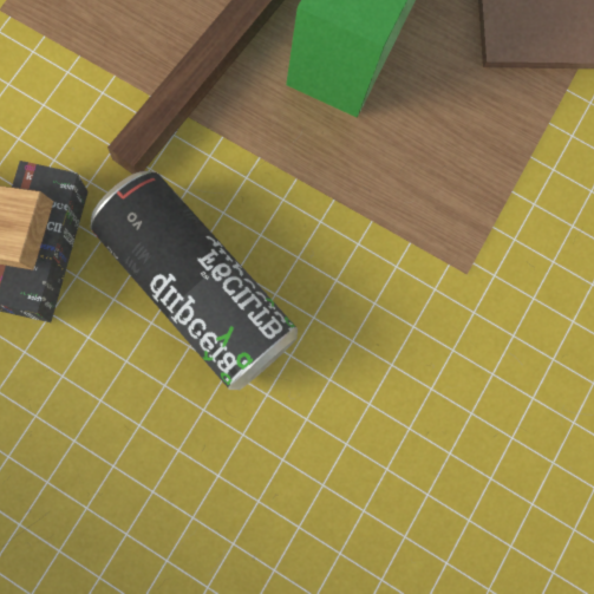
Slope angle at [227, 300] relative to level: 8°
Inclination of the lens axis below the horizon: 78°
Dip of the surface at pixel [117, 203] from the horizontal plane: 15°
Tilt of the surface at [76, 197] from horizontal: 89°
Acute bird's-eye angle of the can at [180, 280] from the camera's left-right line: 48°
